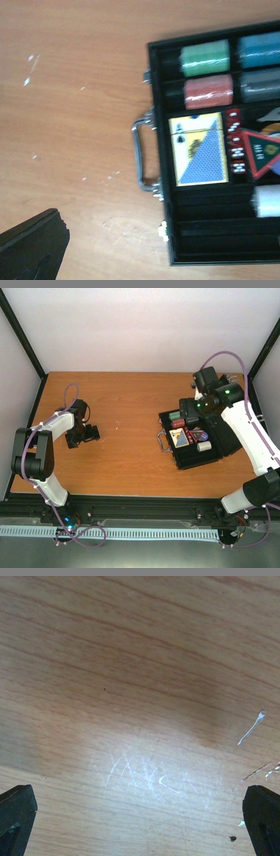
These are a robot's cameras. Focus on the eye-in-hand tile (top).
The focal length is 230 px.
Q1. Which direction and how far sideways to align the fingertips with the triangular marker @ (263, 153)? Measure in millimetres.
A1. Right by 112 mm

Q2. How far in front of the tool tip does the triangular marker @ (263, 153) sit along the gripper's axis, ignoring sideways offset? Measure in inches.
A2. 7 in

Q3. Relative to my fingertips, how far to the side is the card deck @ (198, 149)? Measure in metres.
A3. Right by 0.03 m

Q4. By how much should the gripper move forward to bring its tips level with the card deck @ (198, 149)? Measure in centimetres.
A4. 19 cm

